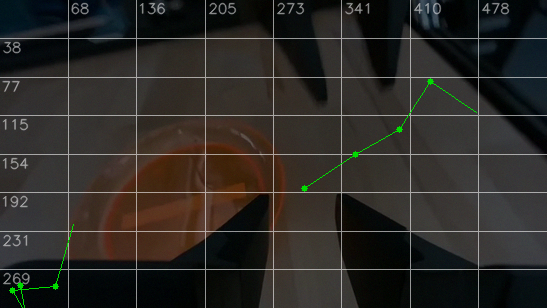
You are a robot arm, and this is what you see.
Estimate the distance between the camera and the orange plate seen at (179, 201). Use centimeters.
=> Estimated at 20.8 cm.
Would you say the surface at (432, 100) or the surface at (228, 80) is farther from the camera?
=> The surface at (228, 80) is further.
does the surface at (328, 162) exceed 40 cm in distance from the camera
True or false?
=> false
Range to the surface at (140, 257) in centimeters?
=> Roughly 18.2 cm.
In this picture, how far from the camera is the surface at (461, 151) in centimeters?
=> The depth is 20.3 cm.
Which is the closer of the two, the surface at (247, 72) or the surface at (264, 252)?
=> The nearer one is the surface at (264, 252).
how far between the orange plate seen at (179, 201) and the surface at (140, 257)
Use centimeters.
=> Somewhere around 4.5 cm.
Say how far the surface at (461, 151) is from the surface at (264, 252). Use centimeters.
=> Estimated: 18.6 cm.
